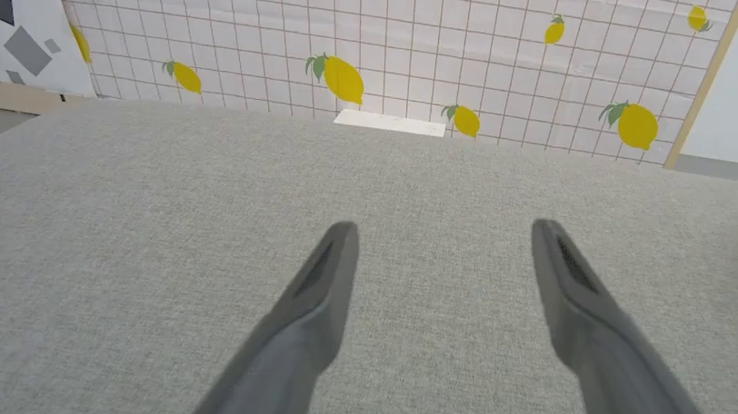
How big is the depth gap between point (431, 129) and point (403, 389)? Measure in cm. ~70.4 cm.
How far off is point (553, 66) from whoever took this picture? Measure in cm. ~78.3 cm.
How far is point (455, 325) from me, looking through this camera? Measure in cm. ~21.2 cm.
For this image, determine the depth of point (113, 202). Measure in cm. ~29.4 cm.
